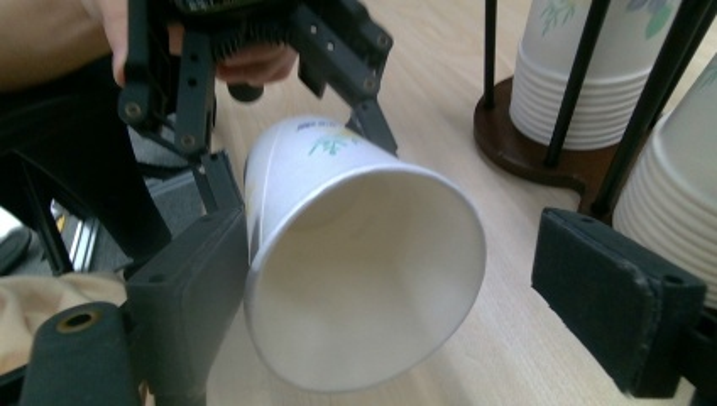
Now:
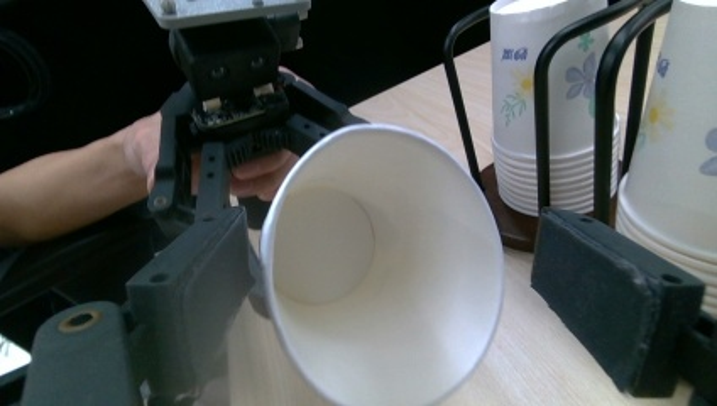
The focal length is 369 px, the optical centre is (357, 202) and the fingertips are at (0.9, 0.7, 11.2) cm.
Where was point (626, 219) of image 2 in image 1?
[653, 162]
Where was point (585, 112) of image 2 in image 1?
[642, 29]
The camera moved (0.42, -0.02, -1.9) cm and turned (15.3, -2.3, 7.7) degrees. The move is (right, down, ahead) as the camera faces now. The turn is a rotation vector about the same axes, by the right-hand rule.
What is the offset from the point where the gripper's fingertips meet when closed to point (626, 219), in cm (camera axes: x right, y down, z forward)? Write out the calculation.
Same point in image 1: (653, 162)
Lens distortion: small
Corrected for the turn = (653, 162) rotated by (-15.3, 2.3, -7.7) degrees = (674, 220)
Parallax in x = 674 - 626 = 48 px
Pixels from centre = 674 - 357 = 317 px
Depth = (focal length × move right - pixels from centre × move ahead) / parallax = (369 × 0.42 - 317 × (-1.9)) / 48 = (154.98 - (-602.3)) / 48 = 757.28 / 48 = 15.8 cm
Right of the camera = (x - centre x) × depth / focal length = (626 - 357) × 15.8 / 369 = 11.5 cm
Down from the camera = (y - centre y) × depth / focal length = (219 - 202) × 15.8 / 369 = 0.7 cm
From the fingertips = (right, down, depth) - fingertips = (11.5, 0.7, 15.8) - (0.9, 0.7, 11.2) = (10.6, 0.0, 4.6) cm
Between the fingers? no
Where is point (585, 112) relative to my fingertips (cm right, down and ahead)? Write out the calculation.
Same point in image 1: (642, 29)
Lens distortion: small
Corrected for the turn = (642, 29) rotated by (-15.3, 2.3, -7.7) degrees = (620, 101)
Parallax in x = 620 - 585 = 35 px
Pixels from centre = 620 - 357 = 263 px
Depth = (focal length × move right - pixels from centre × move ahead) / parallax = (369 × 0.42 - 263 × (-1.9)) / 35 = (154.98 - (-499.7)) / 35 = 654.68 / 35 = 18.7 cm
Right of the camera ≈ 11.7 cm
Down from the camera ≈ -4.6 cm
From the fingertips = (right, down, depth) - fingertips = (11.7, -4.6, 18.7) - (0.9, 0.7, 11.2) = (10.8, -5.3, 7.5) cm
Between the fingers? no
